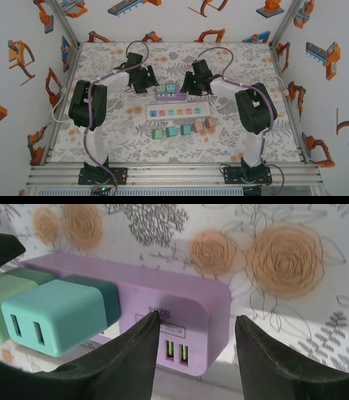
(1) Operator check: the teal plug at (55, 317) left or right of TCP?
Solution: Left
